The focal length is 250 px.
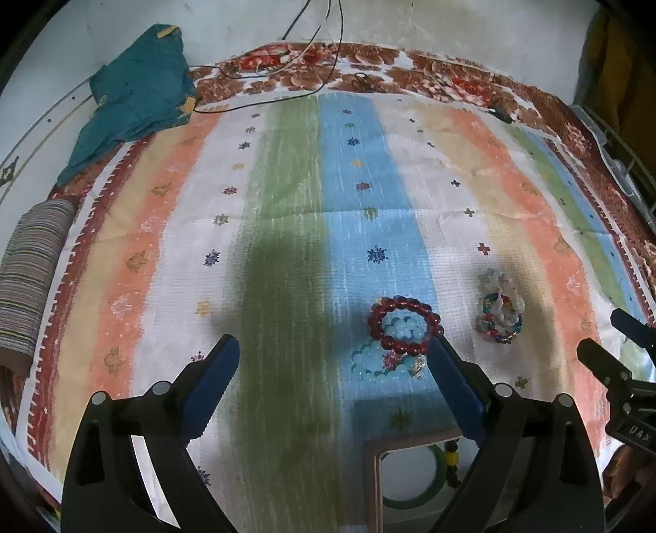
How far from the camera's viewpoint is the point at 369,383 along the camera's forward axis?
210 millimetres

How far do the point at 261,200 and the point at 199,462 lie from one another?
12.42 inches

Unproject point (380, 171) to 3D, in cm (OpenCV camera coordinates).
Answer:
(7.2, -15.0, 35.5)

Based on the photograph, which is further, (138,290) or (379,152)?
(379,152)

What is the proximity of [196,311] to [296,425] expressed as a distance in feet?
0.50

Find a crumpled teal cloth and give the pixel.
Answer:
(135, 90)

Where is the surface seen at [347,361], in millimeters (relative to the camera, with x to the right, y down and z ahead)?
(14, 84, 221)

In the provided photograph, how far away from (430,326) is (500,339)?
0.09m

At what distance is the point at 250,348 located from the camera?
0.22 metres

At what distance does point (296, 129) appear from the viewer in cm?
41.2

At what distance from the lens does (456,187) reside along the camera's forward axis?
340 mm

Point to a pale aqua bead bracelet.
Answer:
[369, 365]

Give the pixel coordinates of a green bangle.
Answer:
[439, 480]

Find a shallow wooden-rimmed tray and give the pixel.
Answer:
[371, 472]

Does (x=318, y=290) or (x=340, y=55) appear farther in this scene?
(x=340, y=55)

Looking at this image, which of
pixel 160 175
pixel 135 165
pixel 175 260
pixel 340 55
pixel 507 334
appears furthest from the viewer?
pixel 340 55

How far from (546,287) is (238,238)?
41.8 cm

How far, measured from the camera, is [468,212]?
0.31 meters

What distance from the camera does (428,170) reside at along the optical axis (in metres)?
0.36

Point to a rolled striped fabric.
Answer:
(33, 279)

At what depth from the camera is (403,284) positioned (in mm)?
263

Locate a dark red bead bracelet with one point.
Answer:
[406, 324]

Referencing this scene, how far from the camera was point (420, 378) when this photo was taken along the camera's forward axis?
0.700ft
